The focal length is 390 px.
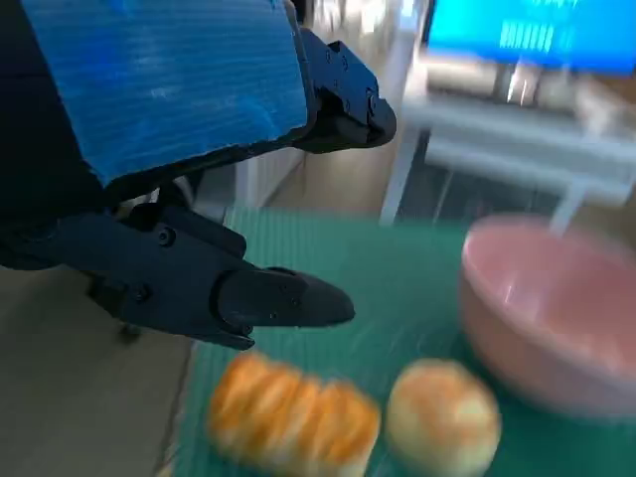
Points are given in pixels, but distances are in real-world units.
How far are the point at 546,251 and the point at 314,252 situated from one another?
9.31 inches

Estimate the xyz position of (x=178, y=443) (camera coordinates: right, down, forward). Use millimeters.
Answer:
(-89, 131, 250)

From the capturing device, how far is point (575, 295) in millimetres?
379

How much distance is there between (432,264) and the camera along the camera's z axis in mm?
449

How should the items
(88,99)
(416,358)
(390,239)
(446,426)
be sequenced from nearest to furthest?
(88,99) < (446,426) < (416,358) < (390,239)

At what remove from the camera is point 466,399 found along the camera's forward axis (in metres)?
0.247

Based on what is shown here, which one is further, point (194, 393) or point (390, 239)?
point (390, 239)

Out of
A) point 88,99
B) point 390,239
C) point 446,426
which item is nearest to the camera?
point 88,99

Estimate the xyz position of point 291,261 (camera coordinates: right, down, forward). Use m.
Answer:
(-0.027, 0.022, 0.415)

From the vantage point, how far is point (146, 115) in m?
0.055

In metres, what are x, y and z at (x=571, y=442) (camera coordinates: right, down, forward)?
(0.193, 0.153, 0.292)

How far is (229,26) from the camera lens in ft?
0.203

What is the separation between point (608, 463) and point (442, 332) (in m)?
0.148

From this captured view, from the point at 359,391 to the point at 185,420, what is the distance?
12.8 centimetres

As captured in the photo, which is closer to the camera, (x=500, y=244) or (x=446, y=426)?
(x=446, y=426)

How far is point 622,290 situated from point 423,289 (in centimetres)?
17.7

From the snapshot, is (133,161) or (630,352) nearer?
(133,161)

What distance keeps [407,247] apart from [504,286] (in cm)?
12.0

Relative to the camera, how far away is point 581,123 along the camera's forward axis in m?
0.937

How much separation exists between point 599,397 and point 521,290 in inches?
5.44

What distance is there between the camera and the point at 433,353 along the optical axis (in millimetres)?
344

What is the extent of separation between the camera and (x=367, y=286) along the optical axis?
0.401 m

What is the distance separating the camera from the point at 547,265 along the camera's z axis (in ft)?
1.276
